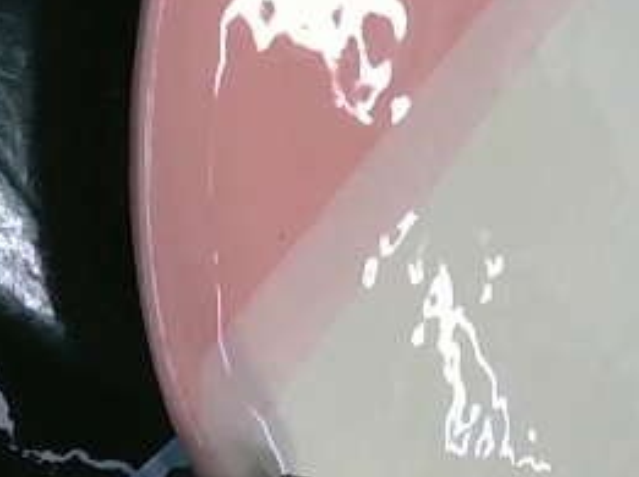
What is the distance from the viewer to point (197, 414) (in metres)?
0.137

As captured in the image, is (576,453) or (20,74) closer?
(20,74)

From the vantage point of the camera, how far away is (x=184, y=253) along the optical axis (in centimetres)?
13.6

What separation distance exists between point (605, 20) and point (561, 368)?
6.5 cm

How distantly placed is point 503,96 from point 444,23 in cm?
1.8

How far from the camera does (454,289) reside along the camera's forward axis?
0.559 feet

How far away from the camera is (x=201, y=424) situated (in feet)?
0.451

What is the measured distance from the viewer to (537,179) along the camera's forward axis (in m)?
0.177

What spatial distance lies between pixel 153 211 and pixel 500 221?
0.230ft

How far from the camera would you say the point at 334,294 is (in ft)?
0.507

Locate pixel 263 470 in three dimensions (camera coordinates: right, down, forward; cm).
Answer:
(-0.9, 3.7, 14.9)

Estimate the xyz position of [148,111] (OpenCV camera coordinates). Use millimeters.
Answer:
(-23, -17, 128)

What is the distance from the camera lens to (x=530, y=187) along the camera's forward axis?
0.177 meters

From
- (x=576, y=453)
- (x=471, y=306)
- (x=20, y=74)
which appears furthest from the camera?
(x=576, y=453)

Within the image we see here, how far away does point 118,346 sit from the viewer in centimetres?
14.3

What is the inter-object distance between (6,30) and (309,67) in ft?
0.143

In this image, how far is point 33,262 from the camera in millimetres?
133

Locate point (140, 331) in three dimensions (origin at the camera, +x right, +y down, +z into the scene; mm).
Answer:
(-27, 14, 145)

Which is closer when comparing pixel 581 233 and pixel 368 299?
pixel 368 299

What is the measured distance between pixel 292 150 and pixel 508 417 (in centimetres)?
7.4

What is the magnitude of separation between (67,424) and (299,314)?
0.040 meters

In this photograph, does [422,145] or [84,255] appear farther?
[422,145]

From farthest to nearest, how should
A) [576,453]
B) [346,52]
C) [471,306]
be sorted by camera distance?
[576,453]
[471,306]
[346,52]
